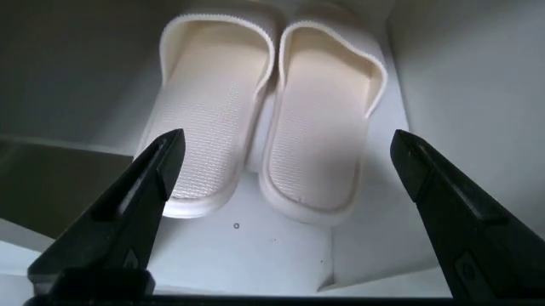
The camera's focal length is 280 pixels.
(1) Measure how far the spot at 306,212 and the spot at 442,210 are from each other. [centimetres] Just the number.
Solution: 8
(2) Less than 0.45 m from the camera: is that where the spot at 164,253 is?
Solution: yes
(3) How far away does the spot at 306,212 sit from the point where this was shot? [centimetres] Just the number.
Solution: 16
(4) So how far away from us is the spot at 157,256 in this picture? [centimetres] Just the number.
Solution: 33
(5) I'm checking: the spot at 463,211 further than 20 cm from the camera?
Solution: no
